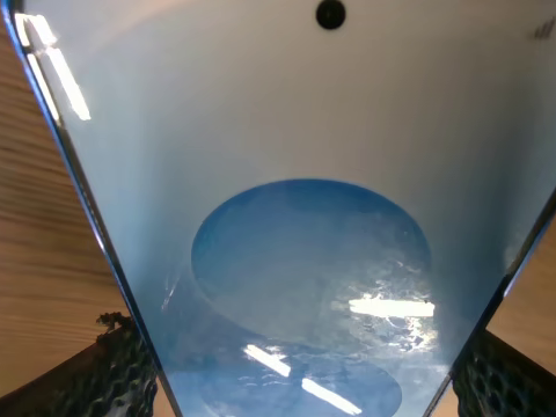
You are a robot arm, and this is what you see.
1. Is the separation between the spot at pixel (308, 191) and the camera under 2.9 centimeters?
No
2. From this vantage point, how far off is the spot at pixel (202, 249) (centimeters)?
7.2 centimeters
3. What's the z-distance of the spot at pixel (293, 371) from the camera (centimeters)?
8.6 centimeters
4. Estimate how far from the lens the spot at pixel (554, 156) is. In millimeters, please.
59 millimeters
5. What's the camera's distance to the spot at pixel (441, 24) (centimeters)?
5.1 centimeters
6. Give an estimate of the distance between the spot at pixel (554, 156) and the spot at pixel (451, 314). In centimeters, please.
3.7 centimeters
